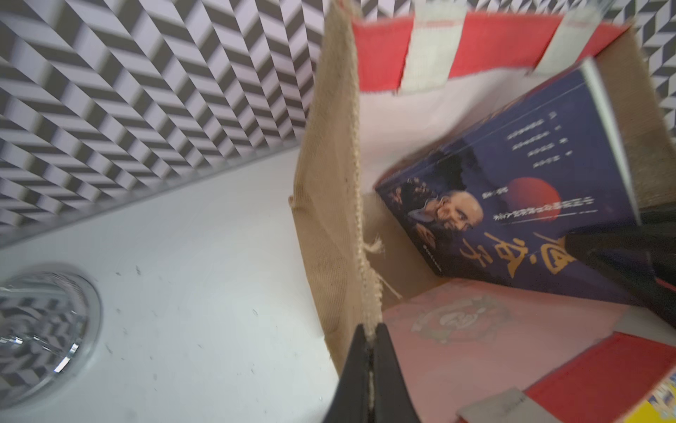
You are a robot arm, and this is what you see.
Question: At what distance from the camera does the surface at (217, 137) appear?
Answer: 14.7 inches

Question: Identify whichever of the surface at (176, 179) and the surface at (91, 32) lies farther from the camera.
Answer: the surface at (176, 179)

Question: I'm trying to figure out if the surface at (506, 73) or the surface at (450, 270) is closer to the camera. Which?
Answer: the surface at (506, 73)

